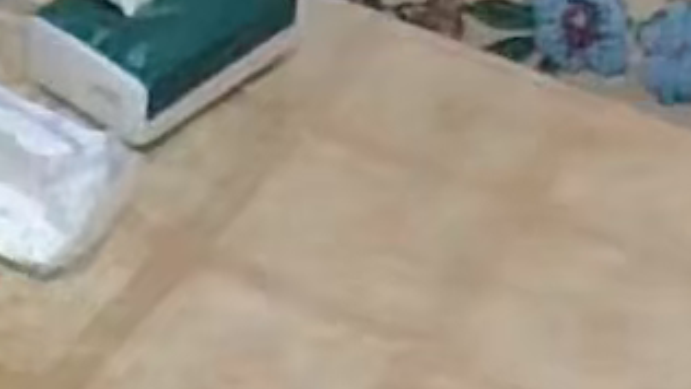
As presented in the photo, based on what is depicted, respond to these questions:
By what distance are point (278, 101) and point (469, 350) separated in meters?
0.203

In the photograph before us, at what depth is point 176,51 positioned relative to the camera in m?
0.693

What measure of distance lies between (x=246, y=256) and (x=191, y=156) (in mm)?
81

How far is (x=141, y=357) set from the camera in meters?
0.609

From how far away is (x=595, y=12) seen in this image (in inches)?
42.40

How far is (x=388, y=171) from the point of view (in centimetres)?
70.4

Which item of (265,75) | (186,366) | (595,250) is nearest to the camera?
(186,366)

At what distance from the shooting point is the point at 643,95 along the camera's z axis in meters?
1.069

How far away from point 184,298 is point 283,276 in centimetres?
4.6

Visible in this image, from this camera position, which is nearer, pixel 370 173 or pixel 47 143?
pixel 47 143

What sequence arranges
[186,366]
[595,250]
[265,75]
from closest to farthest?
[186,366]
[595,250]
[265,75]

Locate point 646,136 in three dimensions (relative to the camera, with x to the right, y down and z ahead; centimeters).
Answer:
(15.8, -3.1, 75.7)

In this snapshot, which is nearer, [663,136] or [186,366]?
[186,366]

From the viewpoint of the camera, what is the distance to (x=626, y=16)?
3.506 feet

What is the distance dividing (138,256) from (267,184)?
0.080m

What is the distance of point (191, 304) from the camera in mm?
630

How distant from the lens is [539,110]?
0.772 metres

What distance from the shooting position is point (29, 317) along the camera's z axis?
621 millimetres

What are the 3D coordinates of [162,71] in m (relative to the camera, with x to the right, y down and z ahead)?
(-0.090, -0.061, 0.688)

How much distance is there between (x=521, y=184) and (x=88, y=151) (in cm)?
22.2

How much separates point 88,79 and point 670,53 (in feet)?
1.722

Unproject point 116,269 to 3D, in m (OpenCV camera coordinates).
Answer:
(-0.106, 0.035, 0.644)

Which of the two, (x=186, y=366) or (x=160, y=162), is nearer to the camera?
(x=186, y=366)
